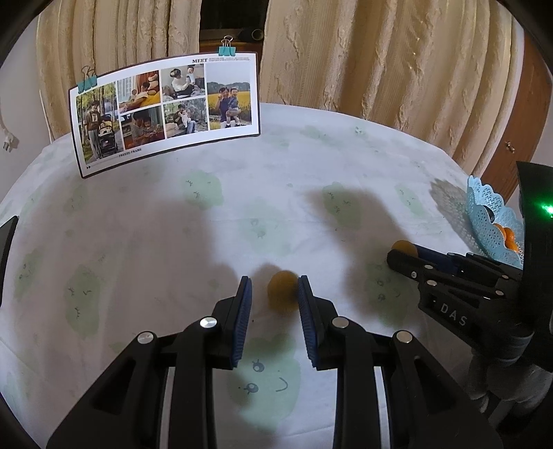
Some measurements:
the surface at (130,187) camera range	21.2 cm
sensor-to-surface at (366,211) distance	22.7 cm
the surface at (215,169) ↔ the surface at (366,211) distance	18.7 cm
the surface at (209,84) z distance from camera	24.9 cm
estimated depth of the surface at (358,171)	28.5 cm
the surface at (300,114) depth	38.2 cm
